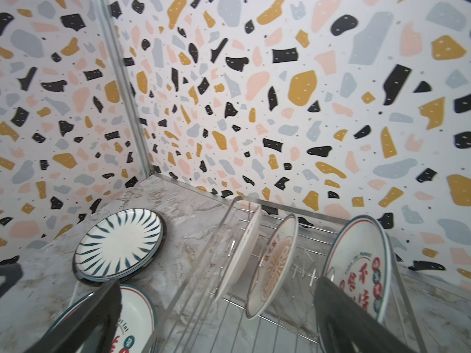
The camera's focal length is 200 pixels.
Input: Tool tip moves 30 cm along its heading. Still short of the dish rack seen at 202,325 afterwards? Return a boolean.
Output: False
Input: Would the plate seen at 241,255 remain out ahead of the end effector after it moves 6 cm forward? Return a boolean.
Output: True
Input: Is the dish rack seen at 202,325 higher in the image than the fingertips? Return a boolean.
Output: False
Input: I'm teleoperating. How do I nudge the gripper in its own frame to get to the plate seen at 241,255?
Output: Right 3.6 cm, down 14.0 cm, forward 14.6 cm
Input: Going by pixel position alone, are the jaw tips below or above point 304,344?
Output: Above
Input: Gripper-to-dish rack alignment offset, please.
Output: Left 2.7 cm, down 30.8 cm
